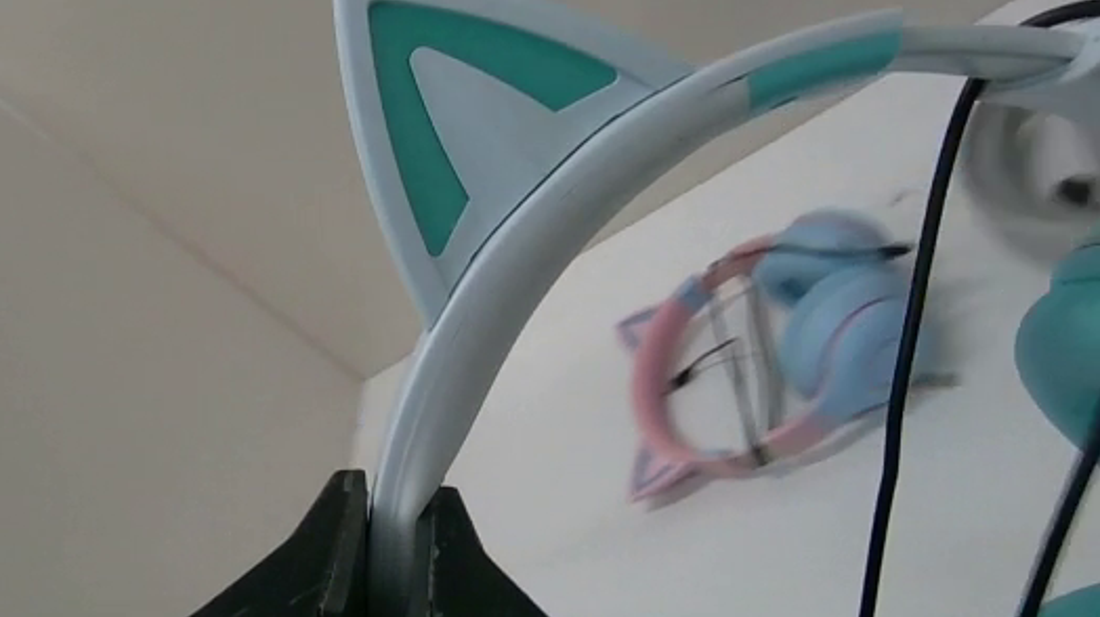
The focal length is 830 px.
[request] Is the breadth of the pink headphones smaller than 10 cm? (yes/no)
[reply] no
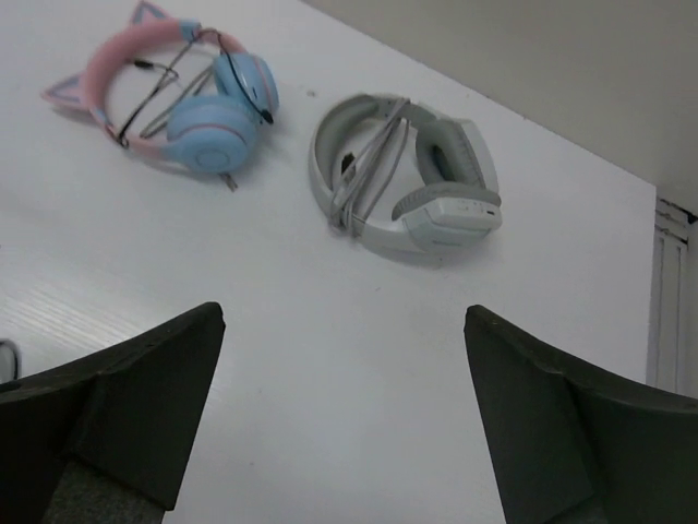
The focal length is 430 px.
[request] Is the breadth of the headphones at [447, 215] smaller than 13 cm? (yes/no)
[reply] no
